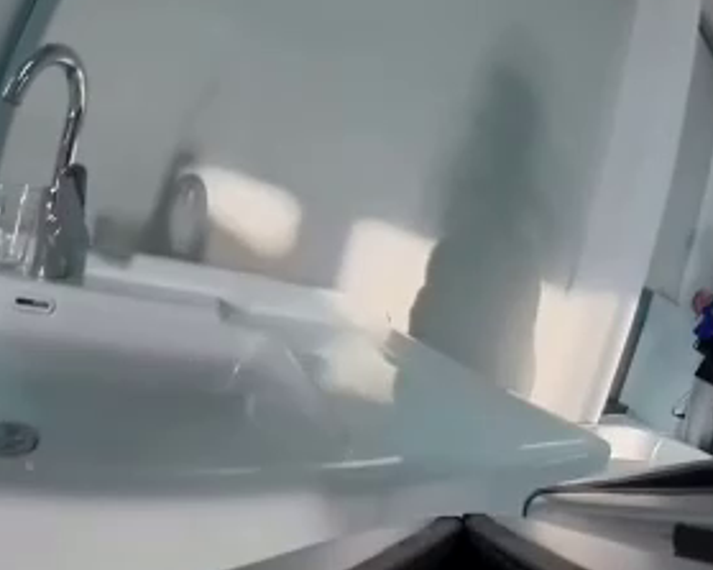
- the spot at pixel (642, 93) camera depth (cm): 96.7
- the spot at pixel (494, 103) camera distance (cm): 86.1
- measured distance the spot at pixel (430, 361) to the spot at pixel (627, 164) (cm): 100.8
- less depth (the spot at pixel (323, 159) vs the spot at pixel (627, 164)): spot at pixel (323, 159)
